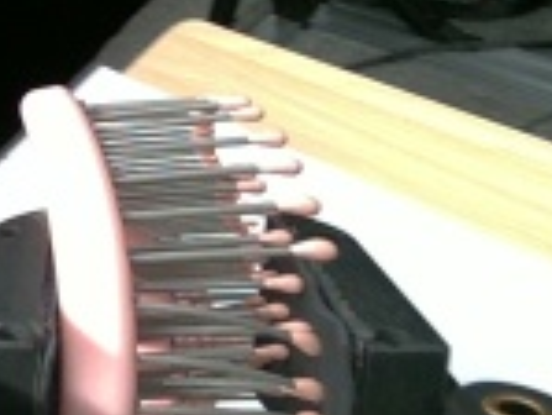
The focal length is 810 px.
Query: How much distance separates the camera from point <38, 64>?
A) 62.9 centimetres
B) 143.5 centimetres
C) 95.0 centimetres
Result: B
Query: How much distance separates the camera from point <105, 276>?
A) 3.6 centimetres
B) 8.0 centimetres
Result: B
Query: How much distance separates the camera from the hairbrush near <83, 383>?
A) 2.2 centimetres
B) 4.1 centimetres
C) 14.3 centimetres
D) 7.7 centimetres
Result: D
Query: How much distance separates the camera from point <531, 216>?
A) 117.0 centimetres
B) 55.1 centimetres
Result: B
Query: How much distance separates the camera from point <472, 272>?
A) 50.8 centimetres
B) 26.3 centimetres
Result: A
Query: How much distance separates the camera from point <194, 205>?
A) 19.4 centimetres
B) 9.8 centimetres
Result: B
